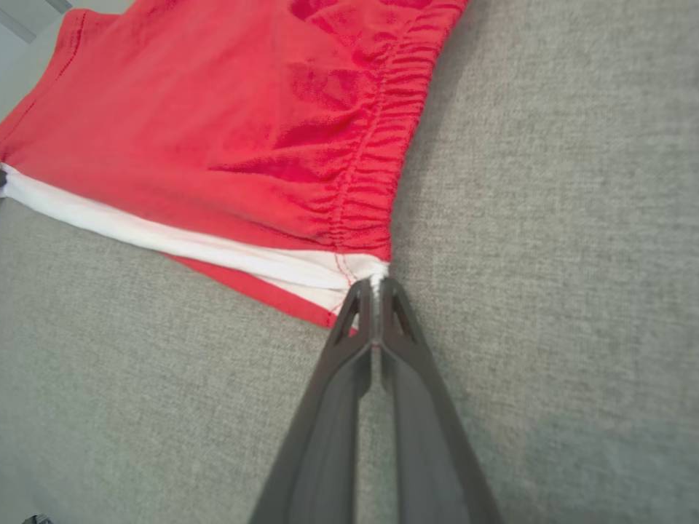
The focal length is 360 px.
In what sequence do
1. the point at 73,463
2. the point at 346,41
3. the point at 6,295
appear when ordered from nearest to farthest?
the point at 346,41
the point at 73,463
the point at 6,295

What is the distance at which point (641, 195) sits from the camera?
0.264 ft

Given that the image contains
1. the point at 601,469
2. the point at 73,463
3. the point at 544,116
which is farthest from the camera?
the point at 73,463

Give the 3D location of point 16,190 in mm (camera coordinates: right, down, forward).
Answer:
(-222, -48, 238)

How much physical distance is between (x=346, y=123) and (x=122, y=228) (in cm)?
11.5

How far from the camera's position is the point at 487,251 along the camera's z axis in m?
0.092

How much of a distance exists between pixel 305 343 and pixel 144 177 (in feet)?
0.344

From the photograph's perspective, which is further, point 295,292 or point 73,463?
point 73,463

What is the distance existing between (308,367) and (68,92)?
267 mm

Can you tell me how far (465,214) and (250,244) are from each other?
0.235 feet

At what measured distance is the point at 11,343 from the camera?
0.196 meters

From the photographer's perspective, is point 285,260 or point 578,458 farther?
point 285,260

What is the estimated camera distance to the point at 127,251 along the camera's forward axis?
0.161m

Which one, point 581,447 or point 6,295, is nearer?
point 581,447

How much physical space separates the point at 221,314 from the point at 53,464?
0.116 meters

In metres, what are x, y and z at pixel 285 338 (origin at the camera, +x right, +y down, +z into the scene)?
(-0.020, 0.024, 0.113)

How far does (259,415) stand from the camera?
0.363 ft

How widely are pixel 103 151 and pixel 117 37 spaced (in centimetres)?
9.5

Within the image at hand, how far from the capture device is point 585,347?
3.05 inches

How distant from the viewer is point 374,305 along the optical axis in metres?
0.091

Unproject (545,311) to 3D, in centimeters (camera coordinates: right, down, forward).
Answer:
(4.6, 1.2, 8.3)

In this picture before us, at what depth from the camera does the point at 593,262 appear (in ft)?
0.266

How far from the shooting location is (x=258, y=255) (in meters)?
0.123
